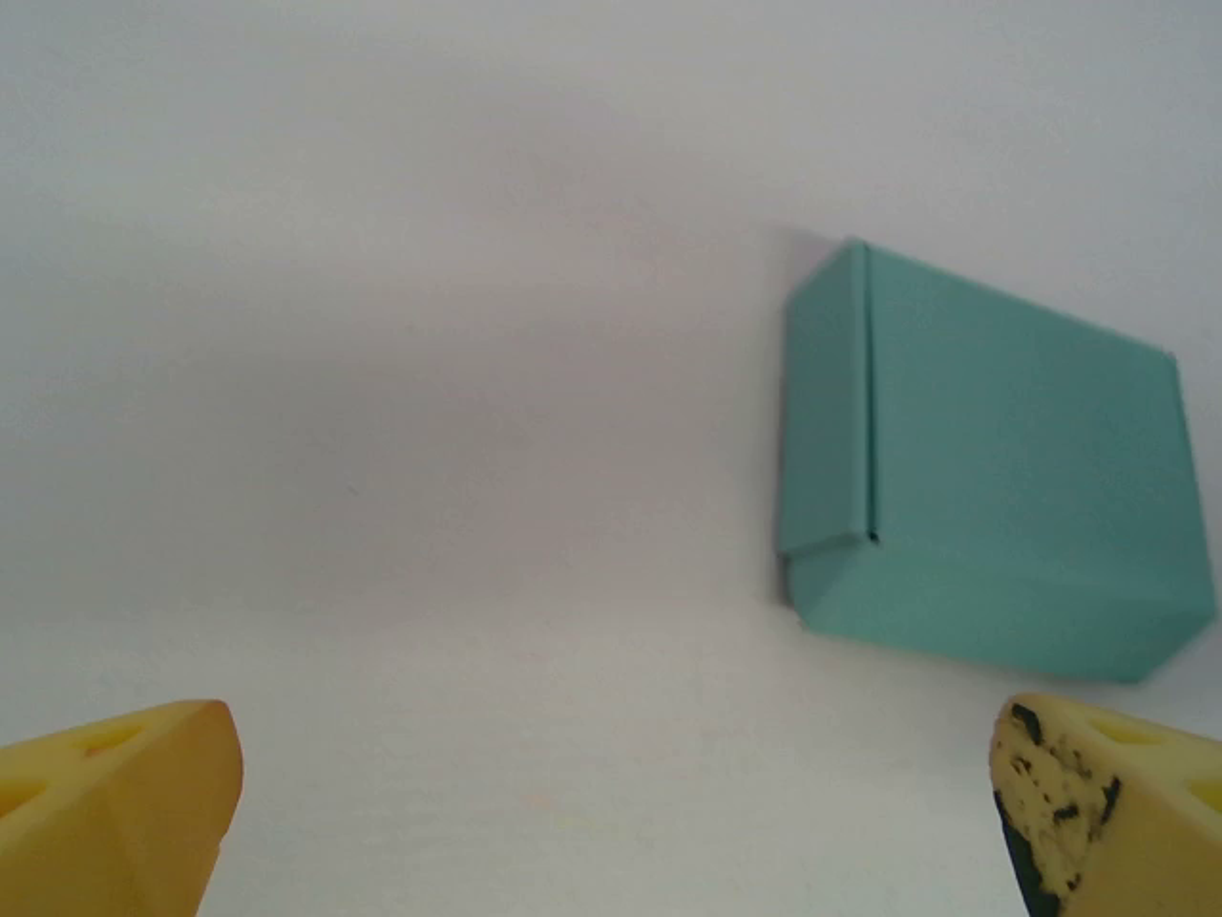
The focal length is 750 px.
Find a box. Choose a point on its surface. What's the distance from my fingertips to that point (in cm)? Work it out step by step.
Where the fingertips would meet: pixel (620, 736), depth ≈ 9.3 cm
Box: pixel (993, 480), depth ≈ 22.4 cm
Ahead = object depth - fingertip depth = 22.4 - 9.3 = 13.1 cm
Right of the fingertips ≈ 11.5 cm
Down from the fingertips ≈ -2.8 cm
Straight-line distance = sqrt(ahead^2 + right^2 + down^2) = sqrt(13.1^2 + 11.5^2 + (-2.8)^2) = 17.7 cm
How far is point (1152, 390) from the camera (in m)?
0.262
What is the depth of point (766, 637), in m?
0.236
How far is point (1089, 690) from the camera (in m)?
0.273
